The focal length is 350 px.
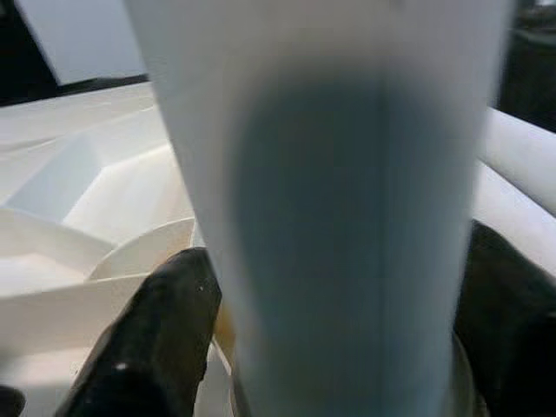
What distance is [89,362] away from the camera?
2.32 inches

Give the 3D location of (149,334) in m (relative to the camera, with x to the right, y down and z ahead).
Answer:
(-0.022, 0.022, 0.060)

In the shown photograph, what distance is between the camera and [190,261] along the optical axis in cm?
7.4

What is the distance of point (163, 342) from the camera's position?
61 mm

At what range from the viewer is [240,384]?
76 millimetres

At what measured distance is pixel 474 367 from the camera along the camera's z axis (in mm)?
65

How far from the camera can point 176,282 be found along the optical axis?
0.224 ft

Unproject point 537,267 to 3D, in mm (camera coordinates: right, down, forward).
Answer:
(48, 11, 64)

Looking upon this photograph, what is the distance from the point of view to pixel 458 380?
6.6 centimetres

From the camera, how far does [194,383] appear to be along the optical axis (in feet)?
0.222

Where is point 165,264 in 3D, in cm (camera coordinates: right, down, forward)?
(-2.3, 1.2, 7.3)

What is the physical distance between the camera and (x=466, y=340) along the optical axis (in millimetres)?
66
